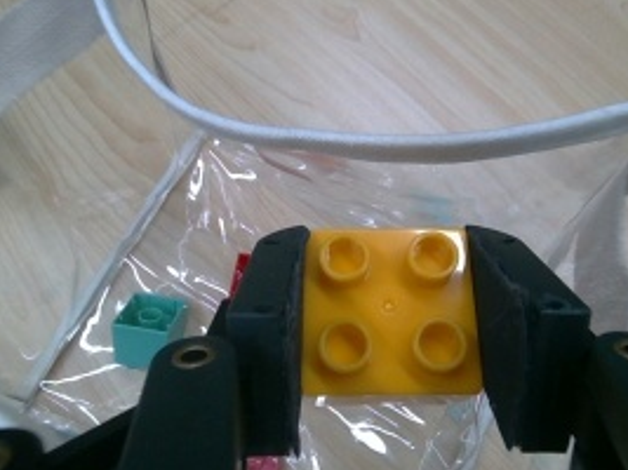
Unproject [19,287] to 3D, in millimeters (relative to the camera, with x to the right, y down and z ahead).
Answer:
(-183, 33, 328)

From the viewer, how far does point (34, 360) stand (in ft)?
1.025

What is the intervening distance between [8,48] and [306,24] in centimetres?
22.9

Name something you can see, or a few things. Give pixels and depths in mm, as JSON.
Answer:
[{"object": "yellow brick", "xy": [389, 316], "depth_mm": 97}]

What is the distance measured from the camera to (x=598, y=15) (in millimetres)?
362

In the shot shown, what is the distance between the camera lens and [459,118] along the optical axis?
0.343 m

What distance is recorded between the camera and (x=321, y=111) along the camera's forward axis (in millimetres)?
352

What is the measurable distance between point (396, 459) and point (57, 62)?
0.252m

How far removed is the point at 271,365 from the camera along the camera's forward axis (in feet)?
0.243

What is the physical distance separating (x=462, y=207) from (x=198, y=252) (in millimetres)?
169

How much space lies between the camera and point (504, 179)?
12.84 inches

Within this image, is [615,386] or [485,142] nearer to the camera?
[615,386]

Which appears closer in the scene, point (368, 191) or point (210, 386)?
point (210, 386)

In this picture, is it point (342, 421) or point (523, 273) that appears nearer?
point (523, 273)

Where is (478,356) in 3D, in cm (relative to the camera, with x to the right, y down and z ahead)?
(3.0, 2.2, 9.2)

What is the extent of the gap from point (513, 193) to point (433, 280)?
253 mm

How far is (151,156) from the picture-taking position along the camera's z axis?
1.151 feet

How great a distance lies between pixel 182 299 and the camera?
317mm
